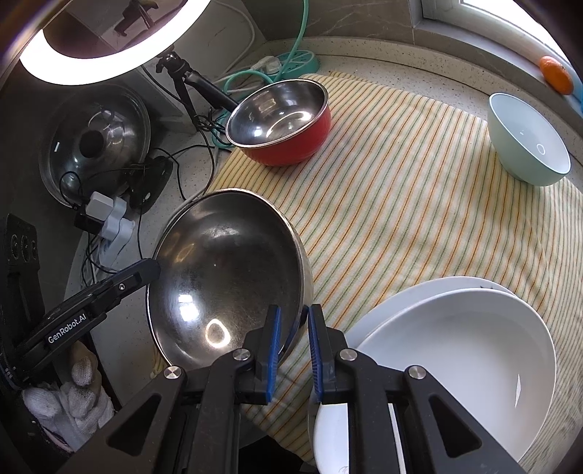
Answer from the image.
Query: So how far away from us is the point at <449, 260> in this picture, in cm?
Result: 15.1 centimeters
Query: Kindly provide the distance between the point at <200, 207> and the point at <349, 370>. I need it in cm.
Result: 16.0 centimeters
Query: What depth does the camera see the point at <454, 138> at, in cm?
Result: 17.3 centimeters
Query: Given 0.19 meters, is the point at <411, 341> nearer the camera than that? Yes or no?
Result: yes
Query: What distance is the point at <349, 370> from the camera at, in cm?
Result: 7.1 centimeters
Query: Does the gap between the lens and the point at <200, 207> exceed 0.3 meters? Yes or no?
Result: no
